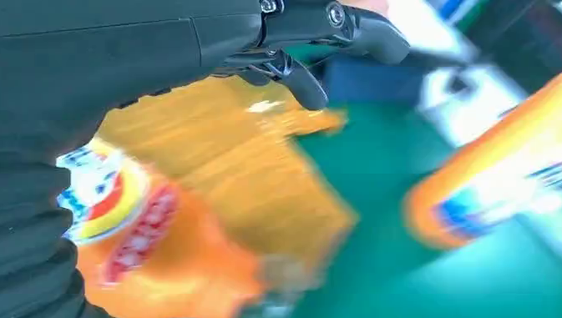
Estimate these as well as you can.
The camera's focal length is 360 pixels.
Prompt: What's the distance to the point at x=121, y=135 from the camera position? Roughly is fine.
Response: ~0.28 m.

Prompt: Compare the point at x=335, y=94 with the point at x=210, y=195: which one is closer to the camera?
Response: The point at x=210, y=195.

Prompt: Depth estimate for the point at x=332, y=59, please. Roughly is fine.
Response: ~0.46 m.

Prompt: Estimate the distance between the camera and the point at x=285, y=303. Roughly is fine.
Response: ~0.27 m.

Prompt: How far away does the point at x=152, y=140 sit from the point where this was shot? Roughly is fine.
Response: ~0.30 m.

